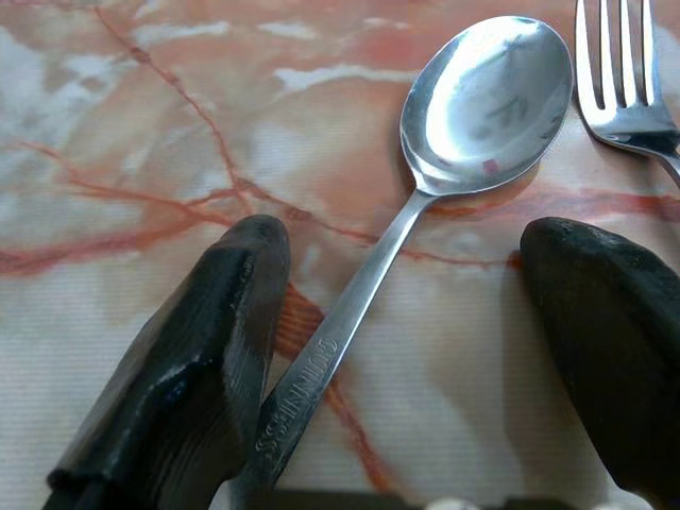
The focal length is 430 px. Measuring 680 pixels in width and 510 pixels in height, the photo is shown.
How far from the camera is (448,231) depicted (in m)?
0.103

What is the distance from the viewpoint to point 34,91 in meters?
0.137

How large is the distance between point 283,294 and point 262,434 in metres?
0.029

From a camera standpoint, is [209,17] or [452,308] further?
[209,17]

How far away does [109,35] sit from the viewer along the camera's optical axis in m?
0.154

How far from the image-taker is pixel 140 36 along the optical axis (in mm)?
152

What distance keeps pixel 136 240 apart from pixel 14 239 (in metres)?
0.033

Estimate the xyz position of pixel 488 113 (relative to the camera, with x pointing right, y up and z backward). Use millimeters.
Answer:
(39, 36, -113)

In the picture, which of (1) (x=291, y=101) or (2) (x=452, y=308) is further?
(1) (x=291, y=101)

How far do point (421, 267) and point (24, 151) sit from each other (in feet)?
0.390

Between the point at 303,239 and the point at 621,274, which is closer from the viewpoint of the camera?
the point at 621,274

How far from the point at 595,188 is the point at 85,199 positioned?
0.441 ft

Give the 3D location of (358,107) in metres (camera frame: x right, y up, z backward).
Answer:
(0.005, 0.041, -0.124)

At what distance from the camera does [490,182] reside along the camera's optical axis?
105 millimetres

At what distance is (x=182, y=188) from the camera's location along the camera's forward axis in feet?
0.378

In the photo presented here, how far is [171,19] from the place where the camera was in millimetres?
157

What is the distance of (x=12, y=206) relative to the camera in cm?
11.5

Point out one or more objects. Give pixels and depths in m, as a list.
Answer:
- steel spoon [482, 100]: 0.114 m
- steel fork [626, 74]: 0.120 m
